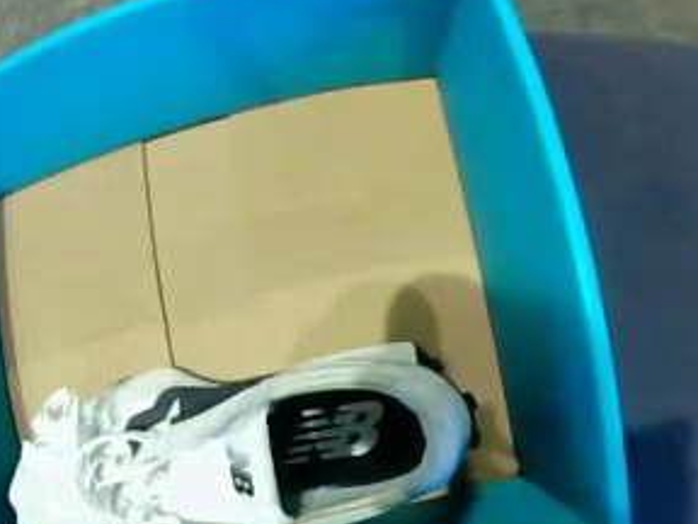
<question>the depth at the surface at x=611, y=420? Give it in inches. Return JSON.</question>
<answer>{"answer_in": 7.1}</answer>
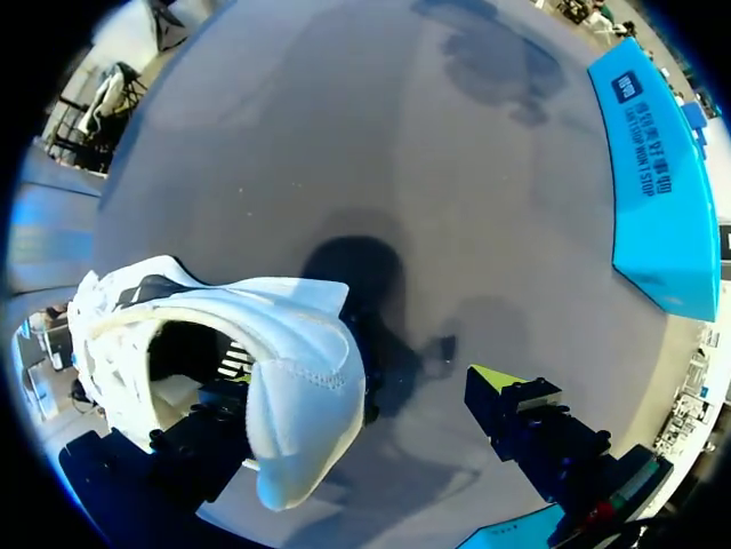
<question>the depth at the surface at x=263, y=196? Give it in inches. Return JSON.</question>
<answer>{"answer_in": 5.9}</answer>
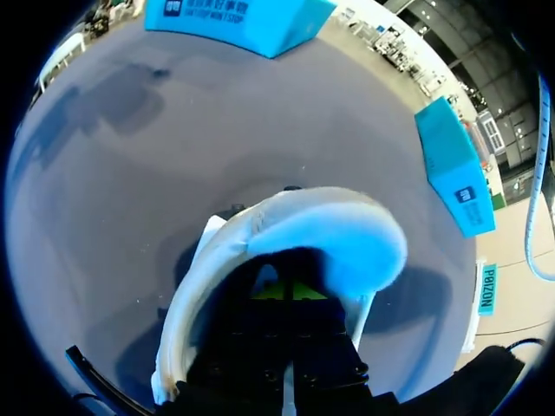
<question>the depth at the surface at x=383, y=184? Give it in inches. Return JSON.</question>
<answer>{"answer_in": 9.4}</answer>
